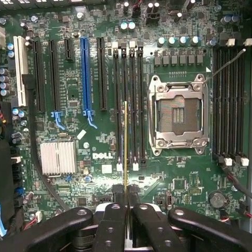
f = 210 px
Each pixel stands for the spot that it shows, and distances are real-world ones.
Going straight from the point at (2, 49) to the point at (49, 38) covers 6.2 centimeters.
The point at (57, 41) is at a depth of 26.1 centimeters.
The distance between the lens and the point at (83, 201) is 27.9 centimeters.
